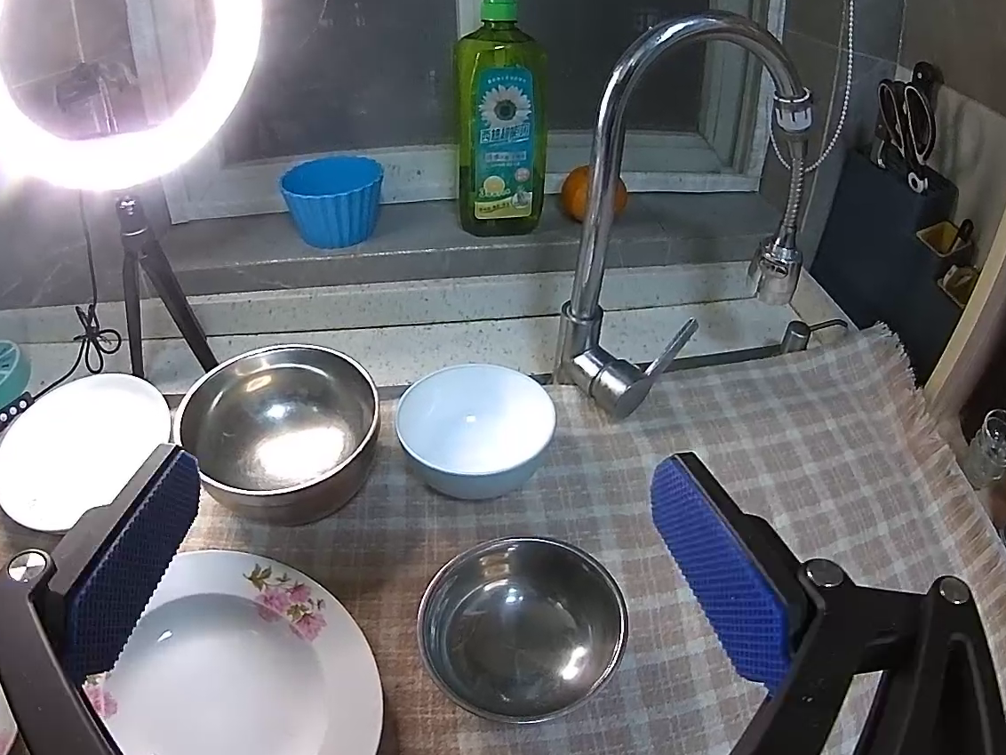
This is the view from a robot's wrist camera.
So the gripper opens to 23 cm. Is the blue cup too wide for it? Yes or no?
no
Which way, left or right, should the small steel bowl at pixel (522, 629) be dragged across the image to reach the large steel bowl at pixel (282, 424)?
left
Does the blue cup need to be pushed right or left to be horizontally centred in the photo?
right
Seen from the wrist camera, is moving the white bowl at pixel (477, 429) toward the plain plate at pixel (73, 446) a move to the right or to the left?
left
